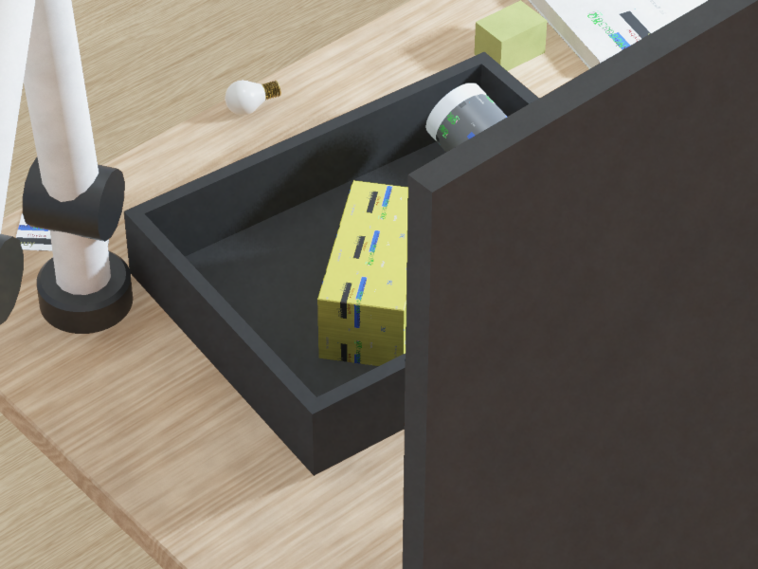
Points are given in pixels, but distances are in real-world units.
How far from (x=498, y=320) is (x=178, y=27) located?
2.027 meters

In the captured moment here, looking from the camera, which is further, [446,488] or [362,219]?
[362,219]

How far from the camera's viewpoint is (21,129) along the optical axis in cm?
317.9

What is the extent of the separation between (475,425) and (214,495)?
508 mm

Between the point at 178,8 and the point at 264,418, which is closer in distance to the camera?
the point at 264,418

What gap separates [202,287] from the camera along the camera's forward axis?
1.971 meters

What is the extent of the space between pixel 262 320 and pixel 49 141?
27.1 cm

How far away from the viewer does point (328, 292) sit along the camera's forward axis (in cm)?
196.6

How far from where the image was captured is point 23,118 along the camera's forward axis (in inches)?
125.86

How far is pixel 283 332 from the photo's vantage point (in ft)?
6.672

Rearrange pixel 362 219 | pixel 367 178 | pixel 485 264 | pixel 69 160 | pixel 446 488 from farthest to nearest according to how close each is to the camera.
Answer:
pixel 367 178
pixel 362 219
pixel 69 160
pixel 446 488
pixel 485 264

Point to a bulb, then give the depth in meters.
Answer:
[249, 96], 2.233 meters

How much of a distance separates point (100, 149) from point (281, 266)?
1.107 m

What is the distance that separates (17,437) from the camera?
2.763 metres

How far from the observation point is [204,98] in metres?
3.230

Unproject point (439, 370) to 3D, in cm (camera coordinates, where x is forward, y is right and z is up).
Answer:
(137.5, 3.6, -5.1)

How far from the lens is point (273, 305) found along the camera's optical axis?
6.752 feet

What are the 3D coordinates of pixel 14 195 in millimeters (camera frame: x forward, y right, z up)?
(3079, -487, 118)
